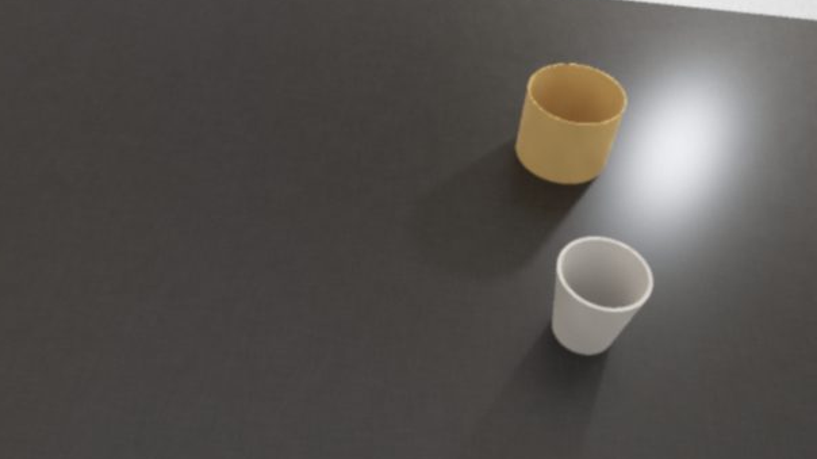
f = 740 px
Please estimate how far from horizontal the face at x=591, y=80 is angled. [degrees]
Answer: 90
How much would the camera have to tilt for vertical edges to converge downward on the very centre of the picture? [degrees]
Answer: 42
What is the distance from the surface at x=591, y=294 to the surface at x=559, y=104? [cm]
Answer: 27.3
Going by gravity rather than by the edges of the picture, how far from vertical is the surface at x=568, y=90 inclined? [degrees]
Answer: 0
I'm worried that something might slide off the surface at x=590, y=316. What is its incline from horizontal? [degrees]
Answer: 82
